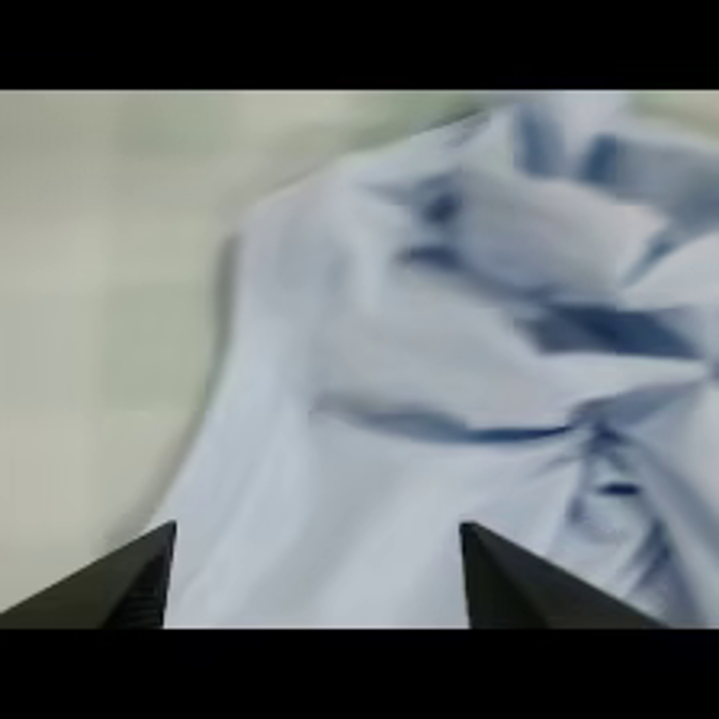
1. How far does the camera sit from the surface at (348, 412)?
Roughly 28.1 centimetres from the viewpoint.
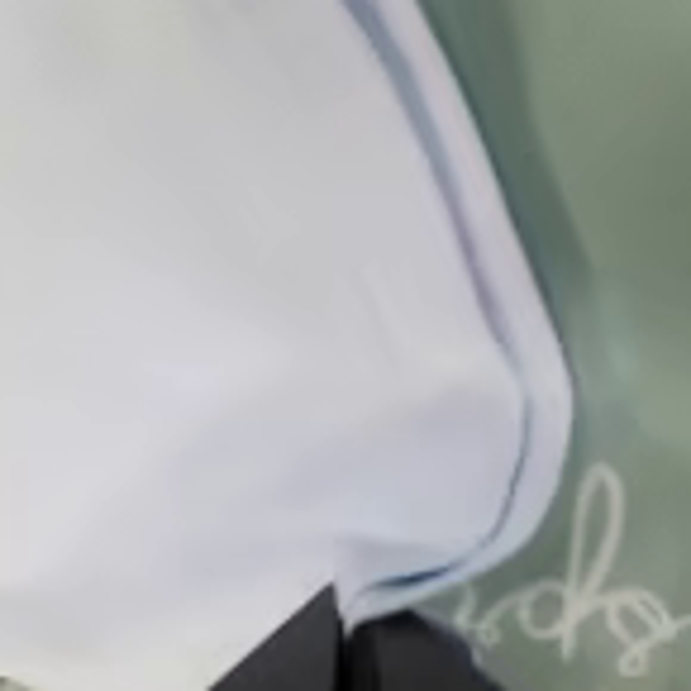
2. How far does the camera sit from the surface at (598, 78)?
Roughly 14.3 centimetres from the viewpoint.
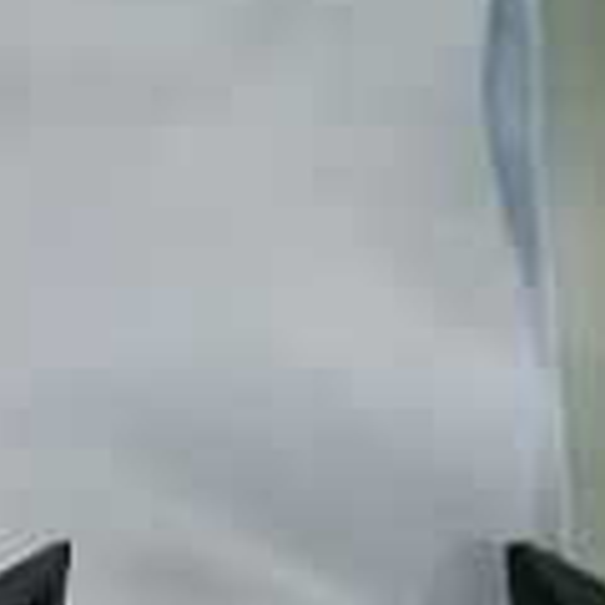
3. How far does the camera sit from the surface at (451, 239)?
Roughly 20.3 centimetres from the viewpoint.
